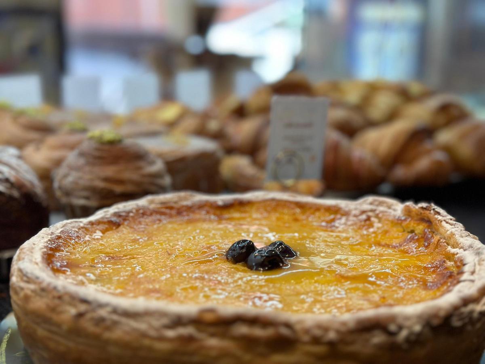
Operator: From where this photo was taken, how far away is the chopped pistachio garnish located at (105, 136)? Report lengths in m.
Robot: 0.585 meters
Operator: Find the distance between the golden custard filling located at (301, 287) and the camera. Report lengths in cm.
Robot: 40.5 centimeters
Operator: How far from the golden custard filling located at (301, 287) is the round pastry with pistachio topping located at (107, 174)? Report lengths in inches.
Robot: 8.7 inches
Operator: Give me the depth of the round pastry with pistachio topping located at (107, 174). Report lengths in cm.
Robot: 57.3 centimeters
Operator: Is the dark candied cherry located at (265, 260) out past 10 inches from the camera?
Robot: Yes
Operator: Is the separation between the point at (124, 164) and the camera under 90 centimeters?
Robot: Yes
